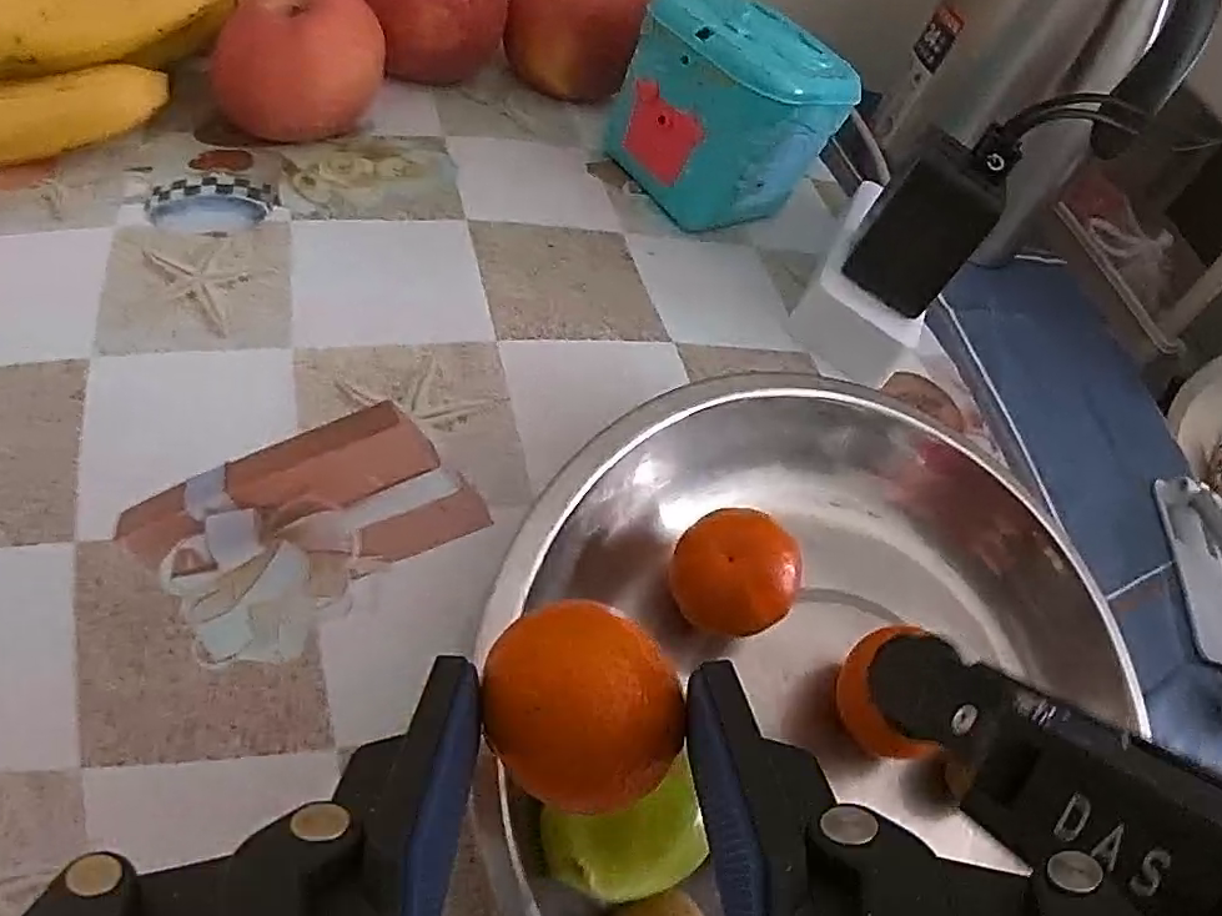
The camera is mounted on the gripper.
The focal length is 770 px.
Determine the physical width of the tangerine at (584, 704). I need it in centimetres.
I'd estimate 3.1 centimeters.
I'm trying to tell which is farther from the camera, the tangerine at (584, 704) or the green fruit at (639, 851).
The green fruit is the more distant one.
